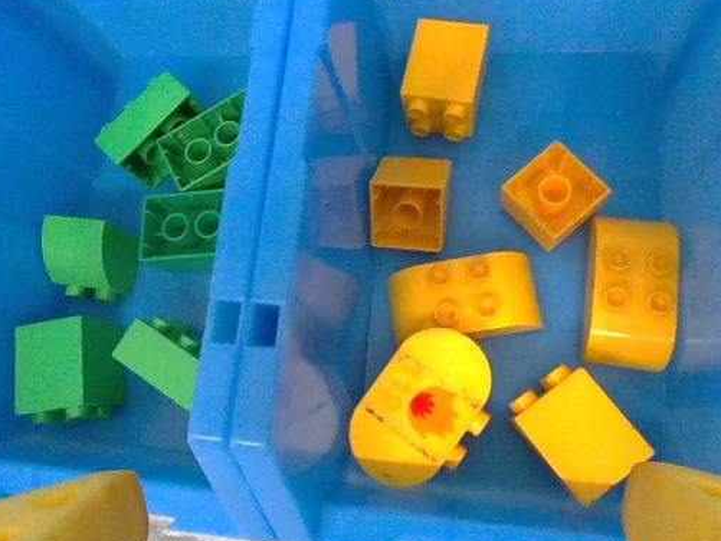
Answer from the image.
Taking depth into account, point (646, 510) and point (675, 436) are 15.2 cm apart.
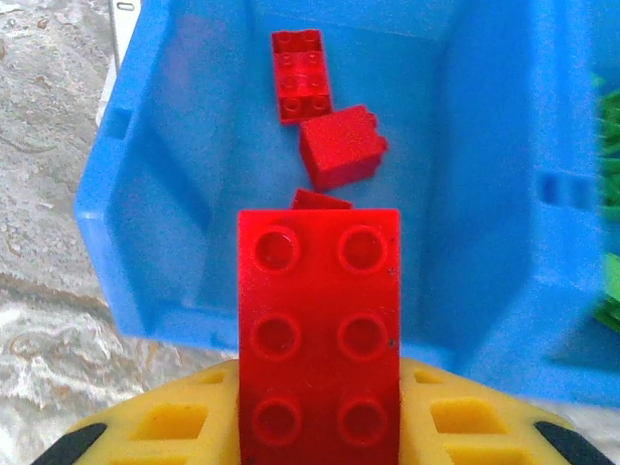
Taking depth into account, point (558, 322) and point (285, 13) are 25.5 cm apart.
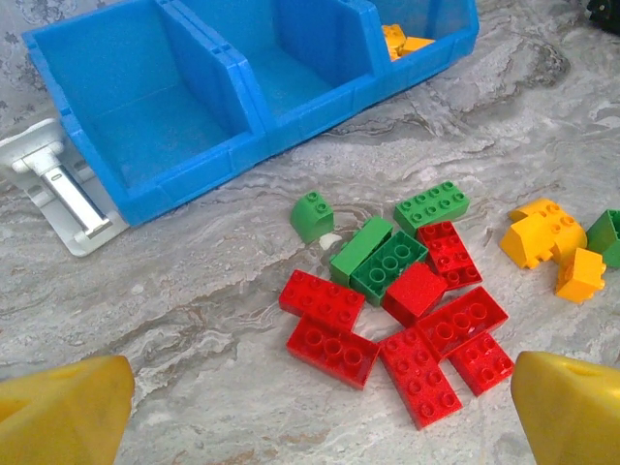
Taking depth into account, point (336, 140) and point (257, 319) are 22.8 cm apart.
